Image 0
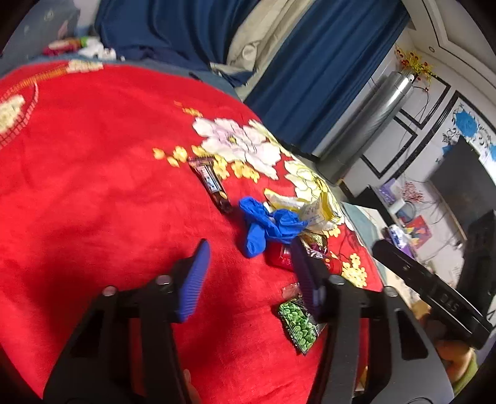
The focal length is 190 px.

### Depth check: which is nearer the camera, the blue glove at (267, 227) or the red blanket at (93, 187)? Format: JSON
{"value": "red blanket"}

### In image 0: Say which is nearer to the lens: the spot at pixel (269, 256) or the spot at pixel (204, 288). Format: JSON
{"value": "spot at pixel (204, 288)"}

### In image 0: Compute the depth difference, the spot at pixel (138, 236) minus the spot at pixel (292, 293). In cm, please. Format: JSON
{"value_cm": -4.2}

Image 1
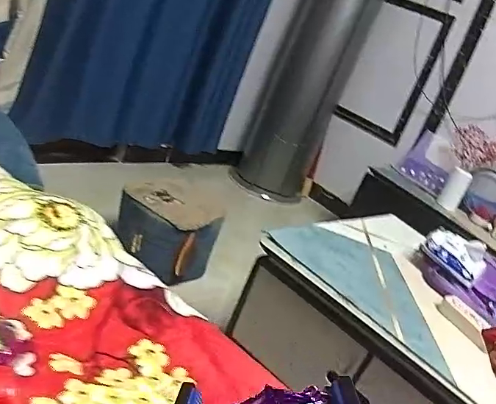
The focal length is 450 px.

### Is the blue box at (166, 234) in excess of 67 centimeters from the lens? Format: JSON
{"value": true}

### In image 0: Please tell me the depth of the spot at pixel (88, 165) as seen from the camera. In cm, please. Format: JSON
{"value_cm": 13.1}

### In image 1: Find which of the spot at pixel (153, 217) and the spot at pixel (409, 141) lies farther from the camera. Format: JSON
{"value": "spot at pixel (409, 141)"}

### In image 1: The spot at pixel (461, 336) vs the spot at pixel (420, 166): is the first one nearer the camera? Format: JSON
{"value": true}

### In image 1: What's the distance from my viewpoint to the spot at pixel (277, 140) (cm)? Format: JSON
{"value_cm": 242.6}

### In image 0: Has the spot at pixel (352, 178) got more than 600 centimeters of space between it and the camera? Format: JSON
{"value": false}

